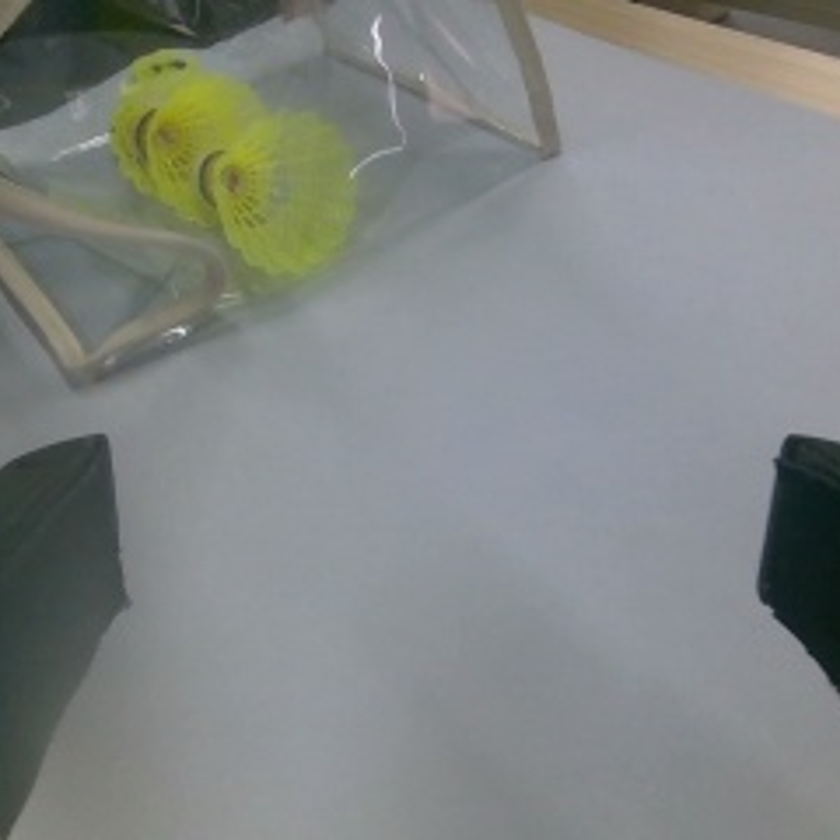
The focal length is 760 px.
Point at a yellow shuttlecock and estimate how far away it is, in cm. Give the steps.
Location: (281, 183)
Edges: (221, 222), (350, 169)
Size in the image = sqrt((350 - 221)^2 + (222 - 169)^2) = 139 px
Actual size ≈ 6.2 cm
Depth = focal length * actual size / size in the image = 760 * 6.2 / 139 = 33.9 cm
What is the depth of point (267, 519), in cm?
23.9
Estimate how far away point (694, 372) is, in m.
0.259
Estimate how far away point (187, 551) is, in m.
0.235
